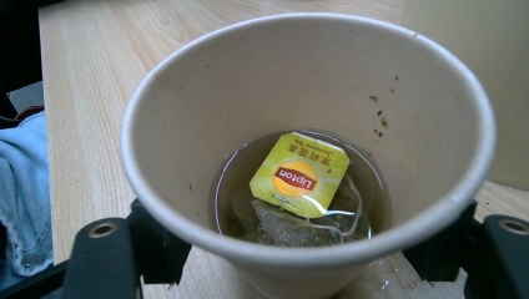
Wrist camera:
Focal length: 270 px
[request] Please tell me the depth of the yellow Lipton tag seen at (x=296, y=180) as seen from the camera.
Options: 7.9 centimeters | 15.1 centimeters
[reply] 7.9 centimeters
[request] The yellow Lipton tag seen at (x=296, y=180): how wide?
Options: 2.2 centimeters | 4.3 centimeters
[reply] 2.2 centimeters
